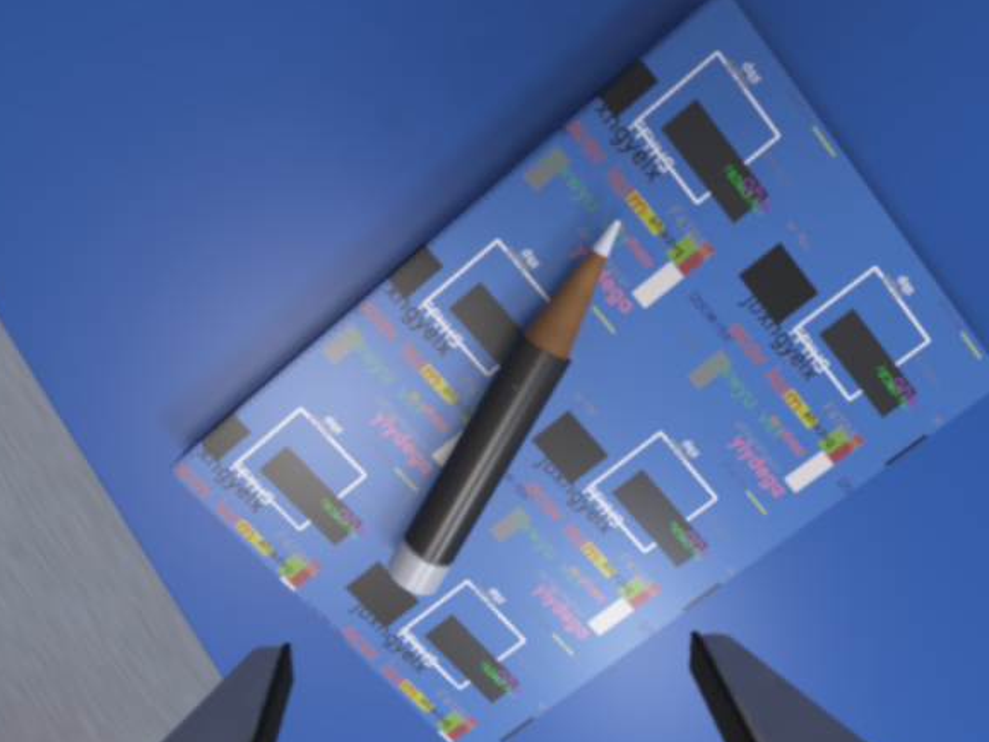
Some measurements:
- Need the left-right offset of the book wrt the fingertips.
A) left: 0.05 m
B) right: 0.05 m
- B
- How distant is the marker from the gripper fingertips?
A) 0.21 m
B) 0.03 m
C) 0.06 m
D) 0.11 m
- D
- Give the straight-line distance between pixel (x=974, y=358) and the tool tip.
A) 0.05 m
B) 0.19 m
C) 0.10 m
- B
